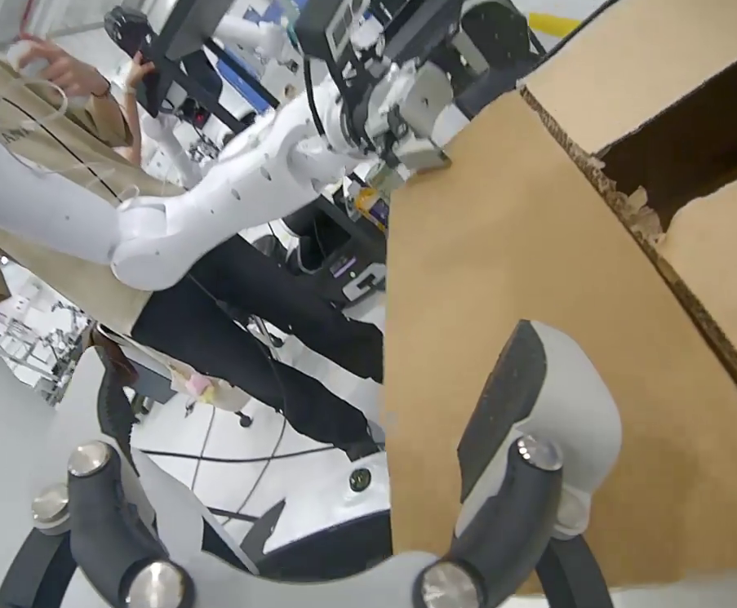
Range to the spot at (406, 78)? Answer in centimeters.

It's 33.6 centimeters away.

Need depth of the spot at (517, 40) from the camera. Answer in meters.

Estimated at 0.313 meters.

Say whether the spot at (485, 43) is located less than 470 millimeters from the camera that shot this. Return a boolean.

True

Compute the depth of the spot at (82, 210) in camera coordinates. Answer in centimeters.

I'd say 47.2 centimeters.

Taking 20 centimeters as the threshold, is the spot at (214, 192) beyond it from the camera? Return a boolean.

True

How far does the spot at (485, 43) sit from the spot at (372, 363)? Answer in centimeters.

Close to 95.4 centimeters.

